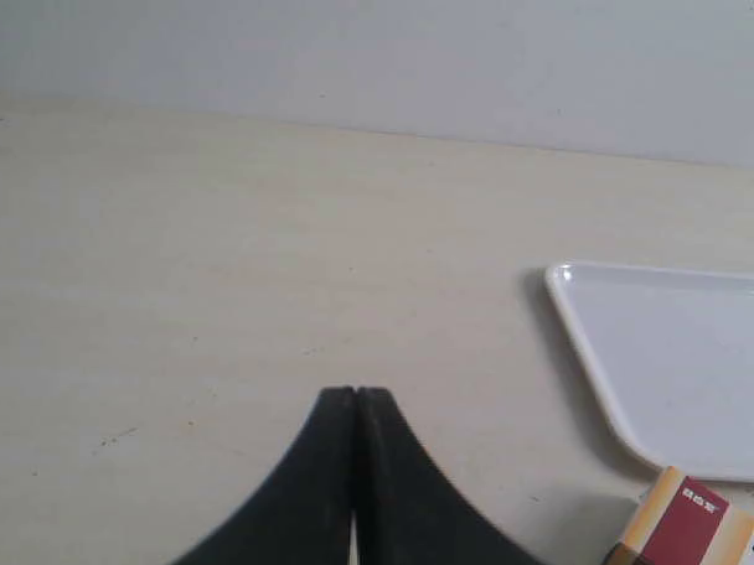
The white tray @ (661, 335) is positioned to the gripper's right.
Distance from the claw tips to the box @ (686, 544) is estimated at 8 inches.
The forward distance from the fingertips along the gripper's axis to the white tray @ (661, 335) is 11 inches.
